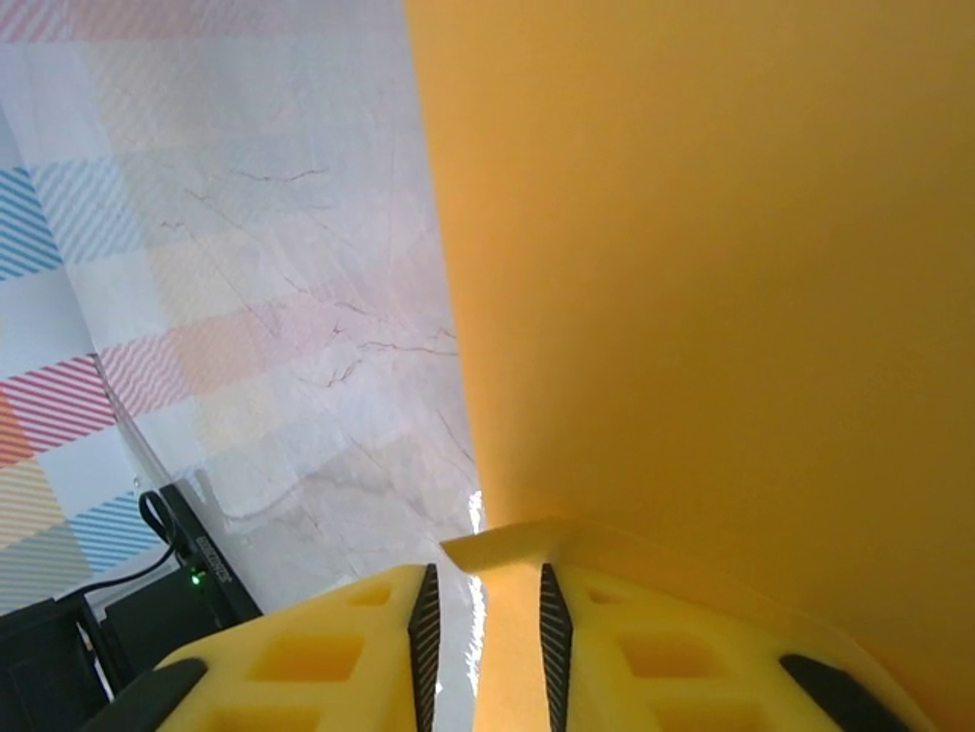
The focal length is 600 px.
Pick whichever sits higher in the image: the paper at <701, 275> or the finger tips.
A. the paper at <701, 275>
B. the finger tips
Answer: A
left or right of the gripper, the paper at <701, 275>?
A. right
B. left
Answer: A
